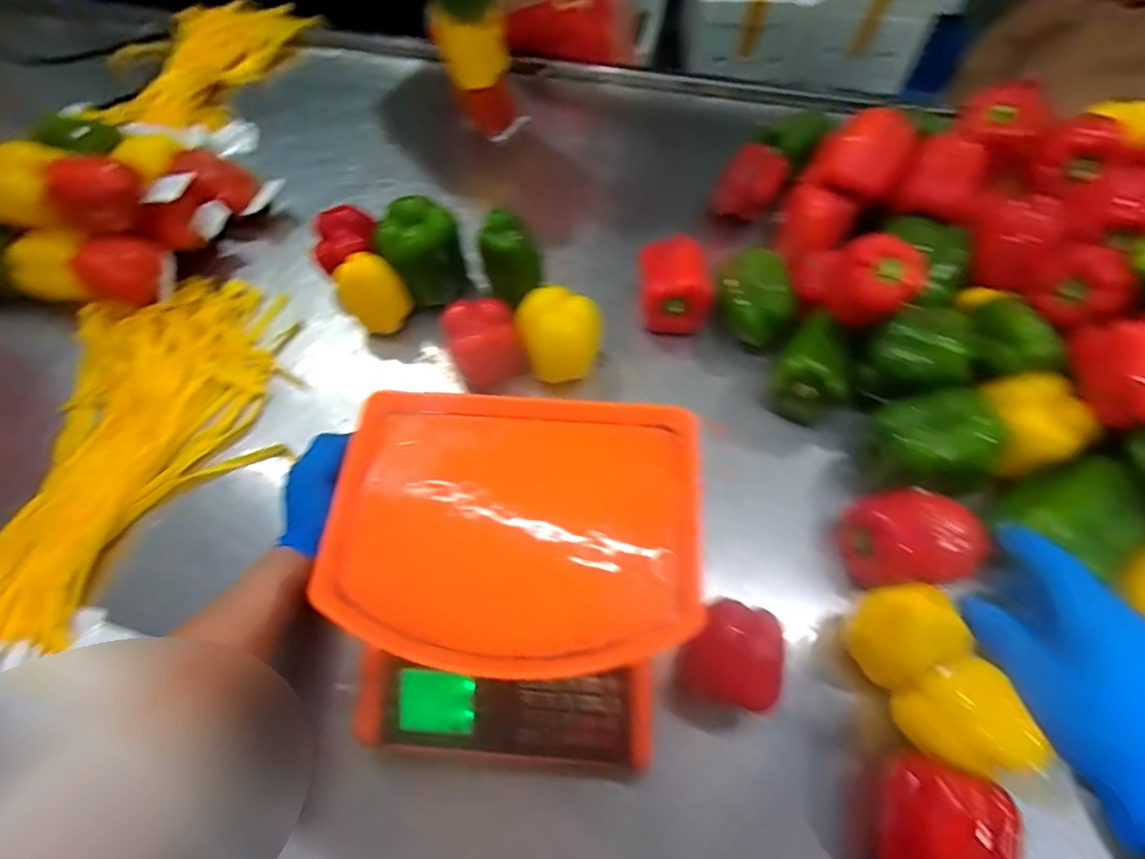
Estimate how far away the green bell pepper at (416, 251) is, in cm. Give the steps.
Edge pixels: (421, 195), (421, 308)
Real size ≈ 13.3 cm
Size in pixels = 308 − 195 = 113 px
Focal length ≈ 580 px
Depth = focal length × real size / size in pixels = 580 × 13.3 / 113 = 68.3 cm
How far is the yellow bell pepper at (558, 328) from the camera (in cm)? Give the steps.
Edge pixels: (558, 285), (558, 384)
Real size ≈ 10.9 cm
Size in pixels = 384 − 285 = 99 px
Depth = focal length × real size / size in pixels = 580 × 10.9 / 99 = 63.9 cm
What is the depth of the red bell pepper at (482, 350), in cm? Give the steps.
Edge pixels: (461, 299), (489, 390)
Real size ≈ 10.4 cm
Size in pixels = √((489 − 461)² + (390 − 299)²) = 95 px
Depth = focal length × real size / size in pixels = 580 × 10.4 / 95 = 63.5 cm
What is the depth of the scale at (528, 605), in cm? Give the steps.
Edge pixels: (306, 588), (702, 586)
Real size ≈ 32.9 cm
Size in pixels = √((702 − 306)² + (588 − 586)²) = 396 px
Depth = focal length × real size / size in pixels = 580 × 32.9 / 396 = 48.2 cm
